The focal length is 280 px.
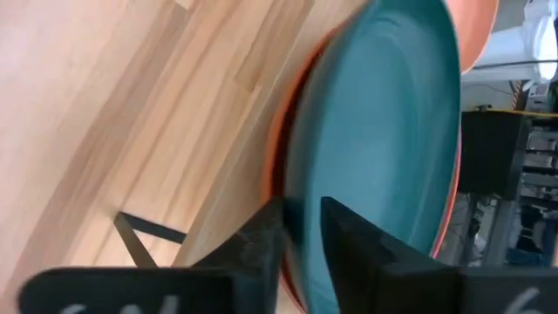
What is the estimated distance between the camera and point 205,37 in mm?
282

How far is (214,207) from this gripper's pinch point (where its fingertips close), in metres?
0.060

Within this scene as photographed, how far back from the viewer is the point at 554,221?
74.10 inches

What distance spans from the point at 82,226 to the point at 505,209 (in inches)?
95.63

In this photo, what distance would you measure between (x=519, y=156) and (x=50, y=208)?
2.154 meters

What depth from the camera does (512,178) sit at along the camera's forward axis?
64.48 inches

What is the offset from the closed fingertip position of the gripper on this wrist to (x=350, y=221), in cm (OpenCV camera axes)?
(1.1, 0.0, -2.6)

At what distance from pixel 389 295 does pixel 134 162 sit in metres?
0.252

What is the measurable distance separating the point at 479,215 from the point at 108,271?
8.198 feet

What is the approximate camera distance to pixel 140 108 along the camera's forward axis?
254mm

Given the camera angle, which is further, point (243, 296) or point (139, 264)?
point (139, 264)

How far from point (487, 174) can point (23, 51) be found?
2.089m

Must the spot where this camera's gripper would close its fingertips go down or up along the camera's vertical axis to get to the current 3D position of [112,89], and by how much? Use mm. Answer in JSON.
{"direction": "up", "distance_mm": 77}

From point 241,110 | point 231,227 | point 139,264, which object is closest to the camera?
point 231,227

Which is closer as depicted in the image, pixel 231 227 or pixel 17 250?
pixel 231 227

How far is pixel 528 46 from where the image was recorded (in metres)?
1.749

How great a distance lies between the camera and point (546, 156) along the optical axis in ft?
7.556

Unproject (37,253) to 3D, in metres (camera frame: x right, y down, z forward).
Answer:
(-0.189, 0.074, 0.219)

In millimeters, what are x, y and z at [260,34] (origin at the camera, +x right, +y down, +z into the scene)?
(-21, -140, 319)

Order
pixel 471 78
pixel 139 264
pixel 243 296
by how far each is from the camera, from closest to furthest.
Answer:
pixel 243 296, pixel 139 264, pixel 471 78

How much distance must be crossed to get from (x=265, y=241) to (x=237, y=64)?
0.884 ft

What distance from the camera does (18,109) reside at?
0.204m

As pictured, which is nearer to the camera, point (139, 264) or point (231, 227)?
point (231, 227)

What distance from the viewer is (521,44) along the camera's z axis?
1.773 meters

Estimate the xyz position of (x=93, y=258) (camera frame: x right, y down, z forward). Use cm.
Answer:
(-16.0, 8.7, 24.3)

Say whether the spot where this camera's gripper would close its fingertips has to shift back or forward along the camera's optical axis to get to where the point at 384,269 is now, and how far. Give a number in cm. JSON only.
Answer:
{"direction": "back", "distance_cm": 5.1}

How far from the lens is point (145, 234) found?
26.7 cm
